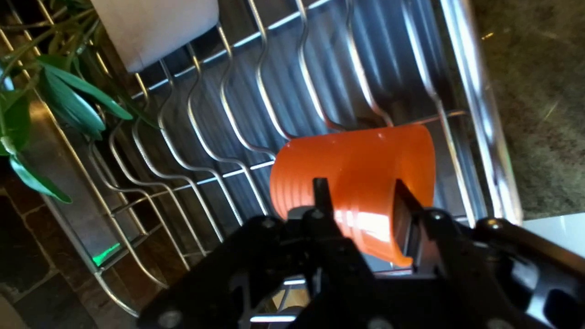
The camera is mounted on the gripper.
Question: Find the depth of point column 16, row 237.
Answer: 33.2 centimeters

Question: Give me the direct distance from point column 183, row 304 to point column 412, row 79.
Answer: 18.3 centimeters

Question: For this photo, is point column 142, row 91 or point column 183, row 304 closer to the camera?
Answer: Point column 183, row 304

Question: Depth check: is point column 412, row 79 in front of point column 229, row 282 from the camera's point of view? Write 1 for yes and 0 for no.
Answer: 0

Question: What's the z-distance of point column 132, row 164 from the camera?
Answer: 31.0 centimeters

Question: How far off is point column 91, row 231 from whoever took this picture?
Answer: 29.5 centimeters

